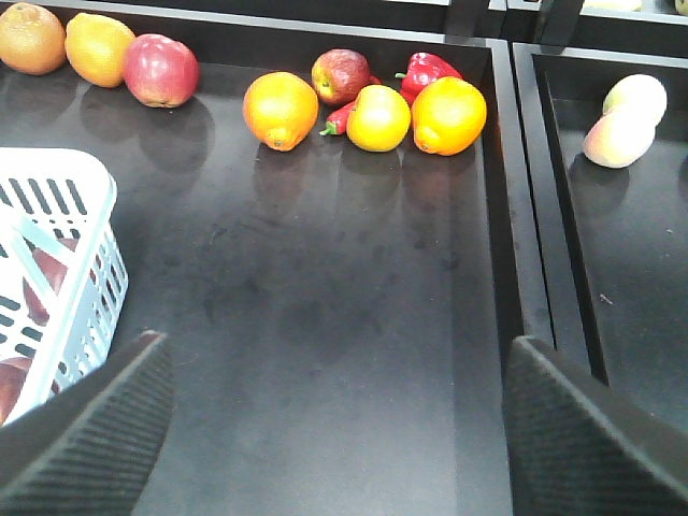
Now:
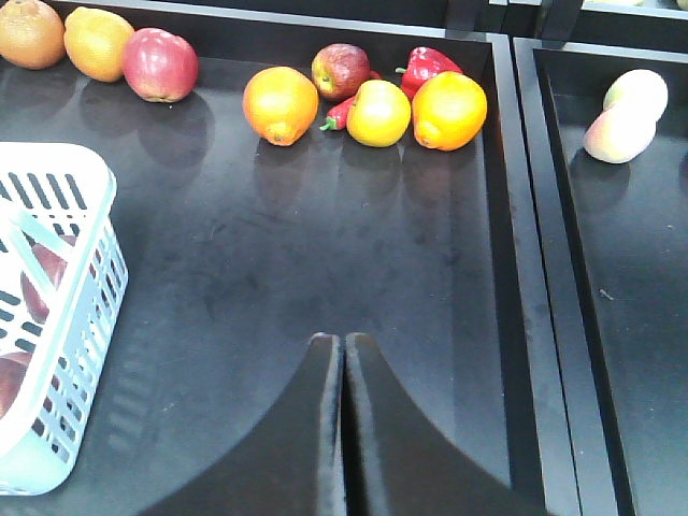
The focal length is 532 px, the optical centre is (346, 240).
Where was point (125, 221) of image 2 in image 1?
[125, 227]
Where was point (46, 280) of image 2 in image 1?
[47, 285]
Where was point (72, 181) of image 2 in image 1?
[72, 186]
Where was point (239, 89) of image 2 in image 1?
[239, 95]
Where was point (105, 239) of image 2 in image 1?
[106, 244]
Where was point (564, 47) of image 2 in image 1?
[564, 53]
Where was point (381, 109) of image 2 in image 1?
[380, 114]
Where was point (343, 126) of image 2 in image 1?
[343, 131]
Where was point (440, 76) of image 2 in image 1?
[439, 82]
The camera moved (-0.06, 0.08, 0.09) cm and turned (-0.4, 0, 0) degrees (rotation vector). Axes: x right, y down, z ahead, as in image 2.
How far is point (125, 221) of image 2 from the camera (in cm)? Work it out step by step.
In image 1: (125, 227)
Lens distortion: small
With the camera's turn undone = (125, 227) rotated by (0.4, 0, 0) degrees = (125, 223)
Shift in y = 223 - 221 = 2 px, too small to triangulate
Depth ≈ 60.1 cm
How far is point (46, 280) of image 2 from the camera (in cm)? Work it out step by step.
In image 1: (47, 285)
Lens distortion: small
With the camera's turn undone = (47, 285) rotated by (0.4, 0, 0) degrees = (47, 281)
Shift in x = 47 - 46 = 1 px, too small to triangulate
Depth ≈ 36.6 cm
